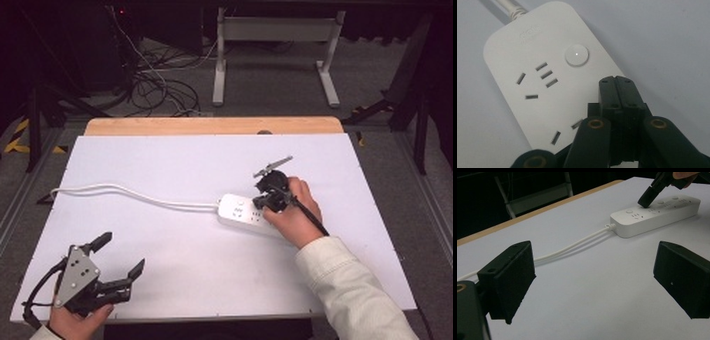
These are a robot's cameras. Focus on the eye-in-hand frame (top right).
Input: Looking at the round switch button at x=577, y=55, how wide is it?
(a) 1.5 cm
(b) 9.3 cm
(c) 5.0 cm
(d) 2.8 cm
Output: a
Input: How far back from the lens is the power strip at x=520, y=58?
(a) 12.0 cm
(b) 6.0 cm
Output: a
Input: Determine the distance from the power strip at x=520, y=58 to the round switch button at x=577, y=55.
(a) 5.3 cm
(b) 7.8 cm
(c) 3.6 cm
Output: c
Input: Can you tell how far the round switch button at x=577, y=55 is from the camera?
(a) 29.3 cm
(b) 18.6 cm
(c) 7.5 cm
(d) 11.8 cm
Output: d
